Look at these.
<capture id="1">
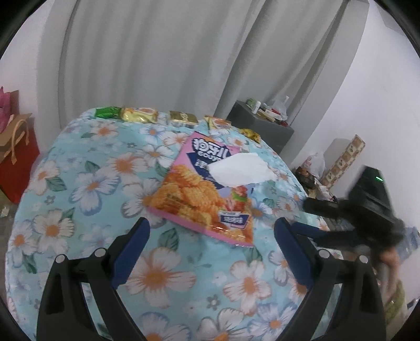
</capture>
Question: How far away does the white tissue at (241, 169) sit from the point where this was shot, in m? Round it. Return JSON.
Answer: {"value_m": 0.32}

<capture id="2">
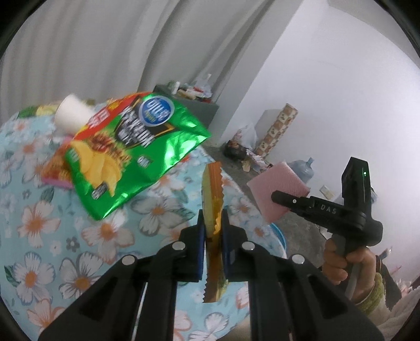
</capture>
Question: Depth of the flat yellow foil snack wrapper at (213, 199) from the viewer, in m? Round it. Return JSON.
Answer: {"value_m": 0.11}

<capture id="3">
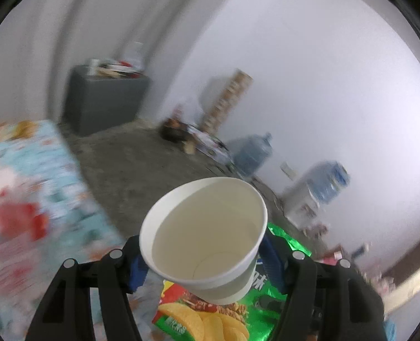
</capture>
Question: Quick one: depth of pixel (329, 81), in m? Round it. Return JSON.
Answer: {"value_m": 1.15}

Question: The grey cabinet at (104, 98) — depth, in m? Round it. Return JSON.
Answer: {"value_m": 0.87}

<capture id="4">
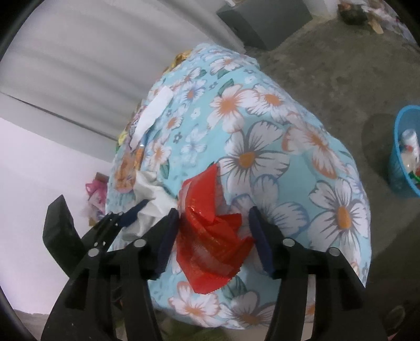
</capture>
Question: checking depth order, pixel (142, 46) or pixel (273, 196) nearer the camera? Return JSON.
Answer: {"value": "pixel (273, 196)"}

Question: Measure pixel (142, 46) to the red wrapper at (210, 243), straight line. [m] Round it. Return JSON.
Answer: {"value_m": 1.28}

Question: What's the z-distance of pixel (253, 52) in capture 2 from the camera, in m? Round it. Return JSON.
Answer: {"value_m": 1.20}

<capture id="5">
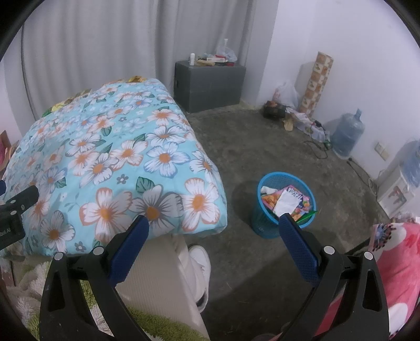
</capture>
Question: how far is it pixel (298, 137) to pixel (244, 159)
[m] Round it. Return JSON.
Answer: {"value_m": 0.64}

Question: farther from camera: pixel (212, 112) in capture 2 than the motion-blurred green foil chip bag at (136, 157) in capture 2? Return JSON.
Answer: {"value": true}

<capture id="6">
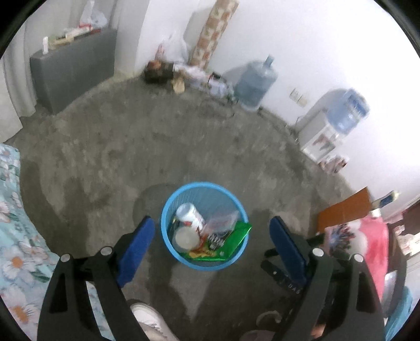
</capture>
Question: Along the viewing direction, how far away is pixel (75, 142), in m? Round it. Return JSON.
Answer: {"value_m": 0.58}

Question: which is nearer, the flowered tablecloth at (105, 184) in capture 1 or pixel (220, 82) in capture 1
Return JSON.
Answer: {"value": "flowered tablecloth at (105, 184) in capture 1"}

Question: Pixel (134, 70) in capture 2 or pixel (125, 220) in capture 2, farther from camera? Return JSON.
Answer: {"value": "pixel (134, 70) in capture 2"}

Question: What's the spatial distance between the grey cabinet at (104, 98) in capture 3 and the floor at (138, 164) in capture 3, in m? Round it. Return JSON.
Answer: {"value_m": 0.49}

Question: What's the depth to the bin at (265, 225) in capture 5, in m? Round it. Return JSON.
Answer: {"value_m": 0.59}

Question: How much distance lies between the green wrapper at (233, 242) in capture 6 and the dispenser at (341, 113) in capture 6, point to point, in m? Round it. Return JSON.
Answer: {"value_m": 1.25}

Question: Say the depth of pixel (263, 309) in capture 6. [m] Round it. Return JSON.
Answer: {"value_m": 0.53}

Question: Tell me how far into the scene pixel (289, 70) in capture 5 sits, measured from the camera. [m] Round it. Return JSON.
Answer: {"value_m": 1.30}

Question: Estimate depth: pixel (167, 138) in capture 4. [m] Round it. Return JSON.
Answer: {"value_m": 0.22}

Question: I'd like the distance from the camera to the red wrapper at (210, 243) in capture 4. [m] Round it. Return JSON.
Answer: {"value_m": 0.10}

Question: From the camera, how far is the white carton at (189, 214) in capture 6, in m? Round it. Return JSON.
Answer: {"value_m": 0.47}

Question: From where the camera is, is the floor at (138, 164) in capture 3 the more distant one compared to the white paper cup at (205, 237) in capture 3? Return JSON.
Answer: {"value": true}

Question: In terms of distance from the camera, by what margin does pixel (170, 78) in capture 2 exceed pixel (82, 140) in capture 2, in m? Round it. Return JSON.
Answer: {"value_m": 1.03}

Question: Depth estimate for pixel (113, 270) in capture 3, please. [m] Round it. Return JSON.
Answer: {"value_m": 0.06}

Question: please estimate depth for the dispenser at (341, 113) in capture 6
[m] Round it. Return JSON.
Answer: {"value_m": 0.87}

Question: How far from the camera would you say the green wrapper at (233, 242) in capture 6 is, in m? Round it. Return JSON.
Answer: {"value_m": 0.42}

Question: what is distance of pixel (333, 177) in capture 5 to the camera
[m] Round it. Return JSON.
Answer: {"value_m": 0.97}

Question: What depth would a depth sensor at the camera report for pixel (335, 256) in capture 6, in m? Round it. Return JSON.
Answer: {"value_m": 0.32}

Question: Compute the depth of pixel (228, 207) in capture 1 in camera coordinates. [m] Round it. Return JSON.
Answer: {"value_m": 0.24}

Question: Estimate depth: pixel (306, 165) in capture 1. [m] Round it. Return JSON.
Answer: {"value_m": 1.55}

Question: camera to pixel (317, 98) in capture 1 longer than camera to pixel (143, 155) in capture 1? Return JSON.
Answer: {"value": true}

